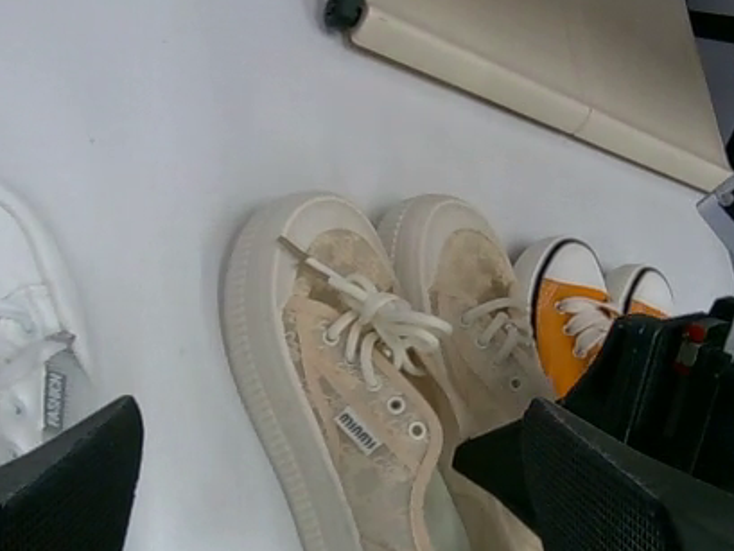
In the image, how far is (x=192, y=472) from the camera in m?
0.334

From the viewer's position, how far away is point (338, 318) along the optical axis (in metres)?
0.347

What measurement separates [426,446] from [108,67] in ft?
0.872

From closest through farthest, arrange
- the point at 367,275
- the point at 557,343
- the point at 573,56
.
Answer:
the point at 367,275 < the point at 557,343 < the point at 573,56

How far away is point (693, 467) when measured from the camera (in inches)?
10.32

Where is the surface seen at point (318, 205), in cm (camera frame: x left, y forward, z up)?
(2.6, 37.8, 3.6)

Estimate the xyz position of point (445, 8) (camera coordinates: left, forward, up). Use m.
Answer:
(-0.058, 0.541, 0.197)

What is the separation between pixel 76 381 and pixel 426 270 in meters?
0.206

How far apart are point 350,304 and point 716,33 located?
644 mm

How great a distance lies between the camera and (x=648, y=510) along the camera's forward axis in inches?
3.56

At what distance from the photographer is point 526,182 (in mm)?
569

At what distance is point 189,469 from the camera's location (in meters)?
0.333

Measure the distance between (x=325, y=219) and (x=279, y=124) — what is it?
99 mm

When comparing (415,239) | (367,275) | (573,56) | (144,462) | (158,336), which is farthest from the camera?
(573,56)

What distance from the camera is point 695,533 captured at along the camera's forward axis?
0.080 metres

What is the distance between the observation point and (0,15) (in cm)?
36.7

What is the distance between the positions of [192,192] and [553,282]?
24.9cm

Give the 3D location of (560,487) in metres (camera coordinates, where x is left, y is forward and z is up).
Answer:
(-0.035, 0.126, -0.038)

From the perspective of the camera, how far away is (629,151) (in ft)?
2.168

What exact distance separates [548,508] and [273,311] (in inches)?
8.93

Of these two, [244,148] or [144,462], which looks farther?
[244,148]

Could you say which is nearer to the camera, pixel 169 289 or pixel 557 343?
pixel 169 289

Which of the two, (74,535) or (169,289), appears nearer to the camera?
(74,535)
